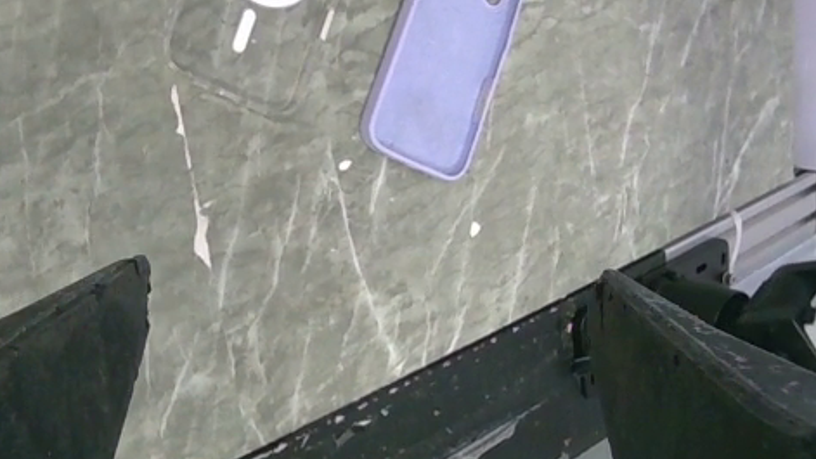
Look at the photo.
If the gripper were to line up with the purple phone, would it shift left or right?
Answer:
right
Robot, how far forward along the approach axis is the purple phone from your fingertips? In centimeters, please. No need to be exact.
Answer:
24
